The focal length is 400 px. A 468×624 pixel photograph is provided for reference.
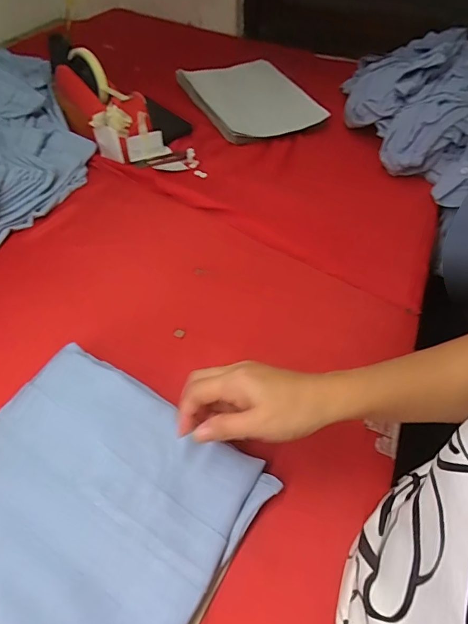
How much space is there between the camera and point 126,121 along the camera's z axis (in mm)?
644

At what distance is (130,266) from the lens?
1.811 ft

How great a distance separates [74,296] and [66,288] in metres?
0.016

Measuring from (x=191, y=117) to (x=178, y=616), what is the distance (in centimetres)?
79.9

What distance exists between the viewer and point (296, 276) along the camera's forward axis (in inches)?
21.40

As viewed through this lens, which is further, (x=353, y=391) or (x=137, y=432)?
(x=137, y=432)

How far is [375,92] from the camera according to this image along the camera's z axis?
682 mm

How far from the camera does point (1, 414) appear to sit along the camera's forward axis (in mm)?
373

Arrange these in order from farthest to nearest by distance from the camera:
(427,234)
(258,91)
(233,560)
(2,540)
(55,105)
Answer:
1. (258,91)
2. (55,105)
3. (427,234)
4. (233,560)
5. (2,540)

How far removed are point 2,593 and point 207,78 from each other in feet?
3.090

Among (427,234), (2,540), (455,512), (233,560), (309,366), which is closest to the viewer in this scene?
(455,512)

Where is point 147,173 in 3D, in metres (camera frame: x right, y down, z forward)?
(-0.139, -0.222, 0.648)

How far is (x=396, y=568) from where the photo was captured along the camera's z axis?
236 mm

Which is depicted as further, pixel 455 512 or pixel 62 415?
pixel 62 415

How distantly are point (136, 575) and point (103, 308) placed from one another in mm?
316

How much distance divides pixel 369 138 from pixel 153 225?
411mm

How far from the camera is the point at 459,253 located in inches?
28.21

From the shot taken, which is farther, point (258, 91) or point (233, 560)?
point (258, 91)

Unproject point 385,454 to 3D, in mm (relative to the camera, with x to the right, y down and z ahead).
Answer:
(153, 144, 410)

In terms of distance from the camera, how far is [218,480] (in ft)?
1.174

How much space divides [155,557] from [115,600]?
38 mm

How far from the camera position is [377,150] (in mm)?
700

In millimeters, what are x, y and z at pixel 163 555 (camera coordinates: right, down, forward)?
(-56, 192, 319)
